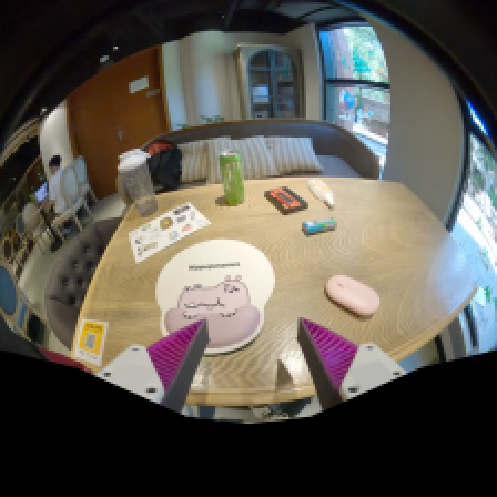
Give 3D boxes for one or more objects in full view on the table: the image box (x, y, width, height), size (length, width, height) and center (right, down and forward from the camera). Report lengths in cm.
pink computer mouse: [326, 275, 53, 42], [10.3, 5.8, 2.1], [18.1, 8.3, 29.6] cm

